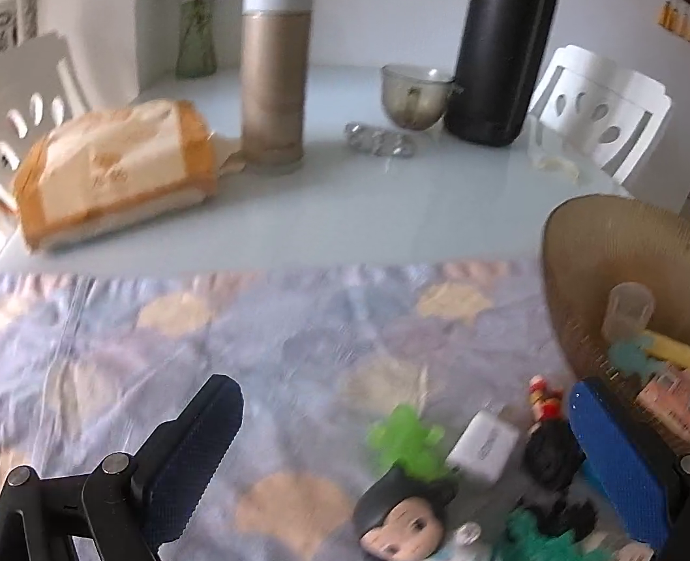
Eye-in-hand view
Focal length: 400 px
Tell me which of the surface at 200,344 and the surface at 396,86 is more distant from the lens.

The surface at 396,86

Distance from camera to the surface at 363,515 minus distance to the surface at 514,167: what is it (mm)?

-344 mm

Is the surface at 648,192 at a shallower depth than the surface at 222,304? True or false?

False

